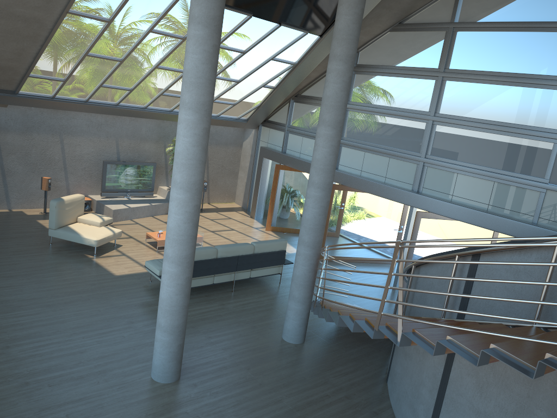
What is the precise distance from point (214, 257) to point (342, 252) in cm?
440

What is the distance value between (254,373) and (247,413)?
899 mm

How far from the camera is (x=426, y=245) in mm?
3553

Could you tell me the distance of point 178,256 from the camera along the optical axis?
5.82m

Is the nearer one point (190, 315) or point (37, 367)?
point (37, 367)

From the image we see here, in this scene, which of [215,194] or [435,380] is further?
[215,194]

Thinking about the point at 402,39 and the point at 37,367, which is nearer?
the point at 37,367

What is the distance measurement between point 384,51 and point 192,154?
7.10 m

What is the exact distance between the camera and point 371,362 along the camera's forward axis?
7.53 metres

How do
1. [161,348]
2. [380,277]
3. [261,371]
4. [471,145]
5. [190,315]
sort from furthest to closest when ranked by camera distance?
[380,277], [471,145], [190,315], [261,371], [161,348]

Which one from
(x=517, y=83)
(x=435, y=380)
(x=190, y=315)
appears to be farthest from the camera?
(x=517, y=83)

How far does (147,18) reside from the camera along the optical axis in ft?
28.8

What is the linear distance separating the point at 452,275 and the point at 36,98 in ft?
32.6

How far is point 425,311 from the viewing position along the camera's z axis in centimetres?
575

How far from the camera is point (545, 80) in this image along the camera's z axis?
8490mm

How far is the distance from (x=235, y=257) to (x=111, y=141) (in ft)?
21.4

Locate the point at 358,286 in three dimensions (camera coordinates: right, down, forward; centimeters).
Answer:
(178, 172, 1078)

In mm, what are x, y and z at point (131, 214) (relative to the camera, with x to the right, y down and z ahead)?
(-3977, 155, 13088)

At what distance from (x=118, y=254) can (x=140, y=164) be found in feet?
13.9

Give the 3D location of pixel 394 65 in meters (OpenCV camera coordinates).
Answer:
(2.60, -3.23, 10.82)

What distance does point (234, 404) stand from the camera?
5.99 m

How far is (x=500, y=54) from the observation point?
9065mm

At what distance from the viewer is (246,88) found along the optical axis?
12631mm
